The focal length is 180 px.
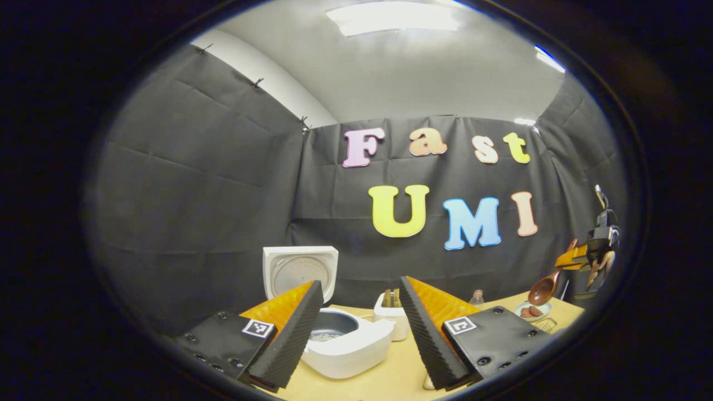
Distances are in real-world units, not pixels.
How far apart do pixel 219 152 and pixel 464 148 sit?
4.707 feet

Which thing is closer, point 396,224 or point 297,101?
point 396,224

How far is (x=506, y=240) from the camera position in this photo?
0.760 m

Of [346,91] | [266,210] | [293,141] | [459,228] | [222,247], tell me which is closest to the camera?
[222,247]

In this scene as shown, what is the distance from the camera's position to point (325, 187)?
1.204m

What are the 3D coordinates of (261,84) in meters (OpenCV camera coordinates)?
(-0.702, -0.980, 0.865)

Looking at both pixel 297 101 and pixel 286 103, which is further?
pixel 297 101

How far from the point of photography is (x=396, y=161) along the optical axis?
43.41 inches

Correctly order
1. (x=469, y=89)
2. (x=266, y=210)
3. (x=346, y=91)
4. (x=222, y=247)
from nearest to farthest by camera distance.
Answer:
(x=222, y=247), (x=266, y=210), (x=469, y=89), (x=346, y=91)

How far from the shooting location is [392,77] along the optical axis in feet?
6.329

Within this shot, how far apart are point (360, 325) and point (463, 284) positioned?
0.708 meters

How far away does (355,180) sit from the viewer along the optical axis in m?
1.156

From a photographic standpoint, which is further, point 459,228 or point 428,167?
point 428,167

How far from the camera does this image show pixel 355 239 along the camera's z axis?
102.7 cm

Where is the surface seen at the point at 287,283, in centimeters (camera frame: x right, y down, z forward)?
(-23.1, 29.7, 49.1)

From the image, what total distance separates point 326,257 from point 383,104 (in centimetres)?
298.6

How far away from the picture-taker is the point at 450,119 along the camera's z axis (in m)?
1.020

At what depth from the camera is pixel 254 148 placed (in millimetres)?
921

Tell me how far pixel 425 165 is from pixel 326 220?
73.6cm

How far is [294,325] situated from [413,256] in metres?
0.952

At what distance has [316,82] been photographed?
220.6 cm

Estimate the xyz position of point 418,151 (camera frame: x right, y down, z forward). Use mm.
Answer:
(386, -378, 1059)

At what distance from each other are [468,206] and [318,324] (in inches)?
39.55
